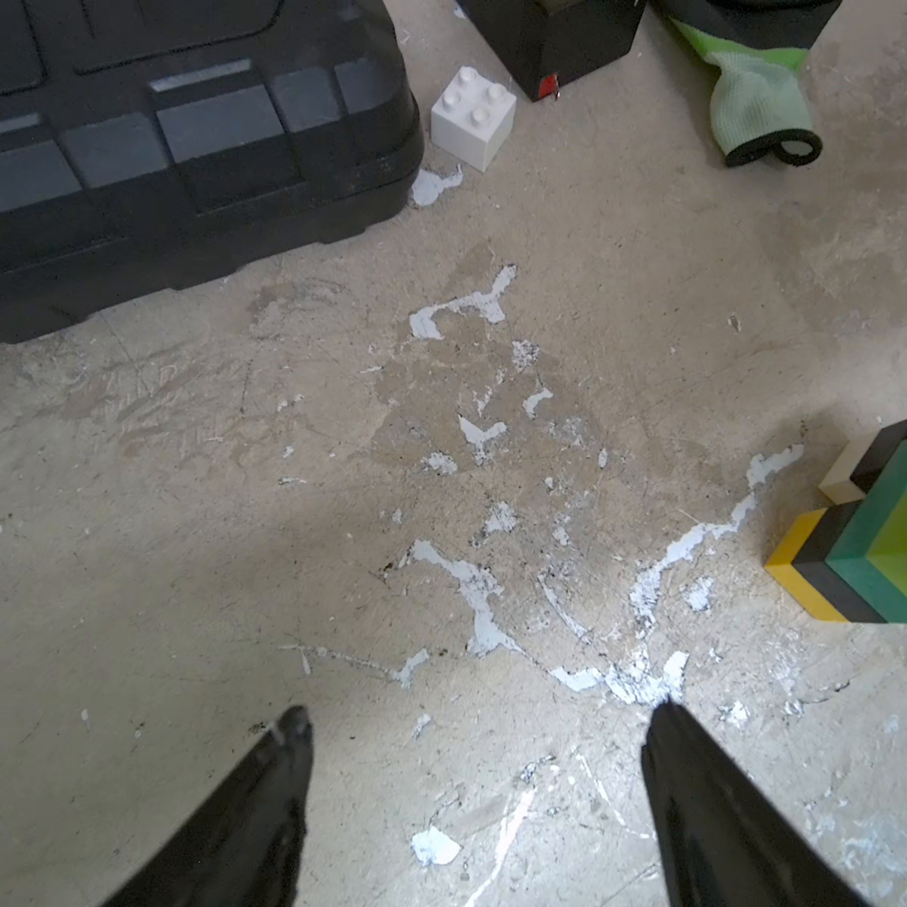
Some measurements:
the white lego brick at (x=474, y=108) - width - 4 centimeters.
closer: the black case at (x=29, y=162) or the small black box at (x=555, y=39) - The black case.
